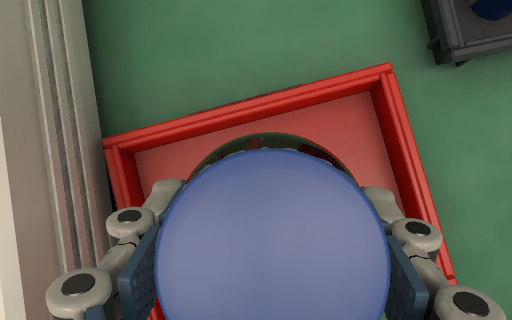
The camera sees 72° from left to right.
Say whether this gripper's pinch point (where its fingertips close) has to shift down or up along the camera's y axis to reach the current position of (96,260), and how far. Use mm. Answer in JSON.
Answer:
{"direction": "down", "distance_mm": 36}

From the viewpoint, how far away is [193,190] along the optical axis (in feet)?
0.23

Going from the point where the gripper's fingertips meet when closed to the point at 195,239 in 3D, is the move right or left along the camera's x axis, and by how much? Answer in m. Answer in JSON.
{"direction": "left", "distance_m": 0.018}

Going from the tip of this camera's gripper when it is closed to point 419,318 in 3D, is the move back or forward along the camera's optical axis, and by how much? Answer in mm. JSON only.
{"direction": "back", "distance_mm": 45}

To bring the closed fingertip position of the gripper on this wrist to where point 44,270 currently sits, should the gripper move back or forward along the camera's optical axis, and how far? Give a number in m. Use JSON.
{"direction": "forward", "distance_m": 0.032}

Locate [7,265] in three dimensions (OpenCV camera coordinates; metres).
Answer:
(-0.106, 0.045, 0.151)

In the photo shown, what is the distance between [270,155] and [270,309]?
30 mm

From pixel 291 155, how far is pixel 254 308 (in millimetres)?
31

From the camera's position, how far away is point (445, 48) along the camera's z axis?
23.2cm

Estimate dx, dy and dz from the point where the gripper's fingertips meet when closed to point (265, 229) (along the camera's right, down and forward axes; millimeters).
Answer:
(-4, -11, -67)

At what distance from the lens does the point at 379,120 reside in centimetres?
25.6

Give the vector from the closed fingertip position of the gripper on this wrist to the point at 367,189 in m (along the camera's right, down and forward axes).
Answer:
(0.038, -0.013, 0.002)

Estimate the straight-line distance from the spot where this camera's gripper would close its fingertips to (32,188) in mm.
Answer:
119

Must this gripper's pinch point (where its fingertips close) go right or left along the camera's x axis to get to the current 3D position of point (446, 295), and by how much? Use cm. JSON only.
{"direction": "right", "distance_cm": 4.2}

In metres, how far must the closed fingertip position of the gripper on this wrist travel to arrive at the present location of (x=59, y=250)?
0.12

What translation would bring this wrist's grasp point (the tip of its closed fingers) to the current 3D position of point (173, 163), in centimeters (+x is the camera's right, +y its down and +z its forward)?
(-6.6, -2.2, 12.2)

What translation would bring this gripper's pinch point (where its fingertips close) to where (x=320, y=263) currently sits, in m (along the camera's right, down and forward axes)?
(0.007, -0.005, -0.068)

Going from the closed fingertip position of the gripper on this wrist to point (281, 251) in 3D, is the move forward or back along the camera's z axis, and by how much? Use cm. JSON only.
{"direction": "back", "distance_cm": 6.8}

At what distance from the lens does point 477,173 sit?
0.25m

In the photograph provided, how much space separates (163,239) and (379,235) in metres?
0.04
